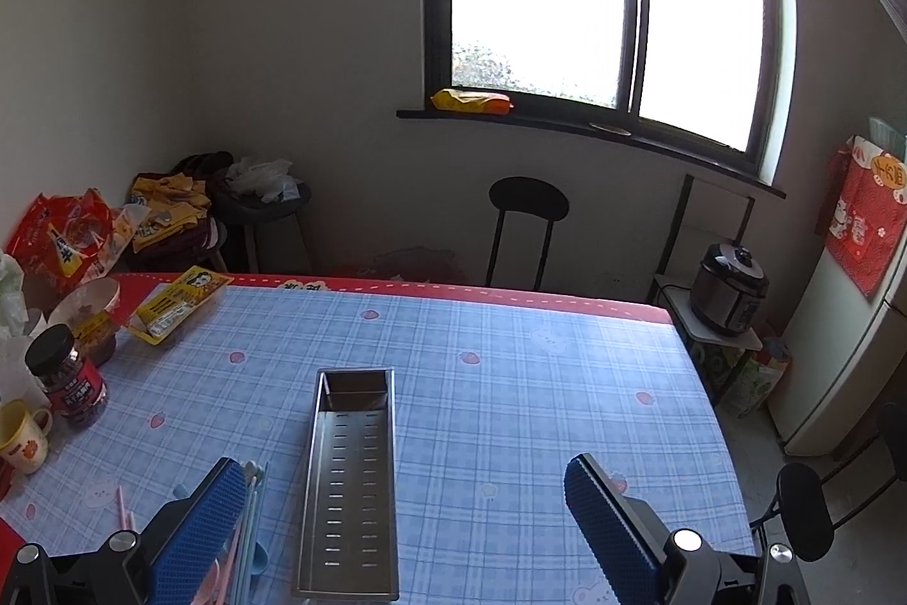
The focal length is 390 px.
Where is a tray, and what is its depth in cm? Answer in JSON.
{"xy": [349, 519], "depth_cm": 39.0}
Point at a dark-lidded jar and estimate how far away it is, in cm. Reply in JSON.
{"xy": [72, 383], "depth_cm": 42.2}
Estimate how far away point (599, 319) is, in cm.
62.8
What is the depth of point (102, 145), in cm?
77.8
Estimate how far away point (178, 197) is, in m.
0.990
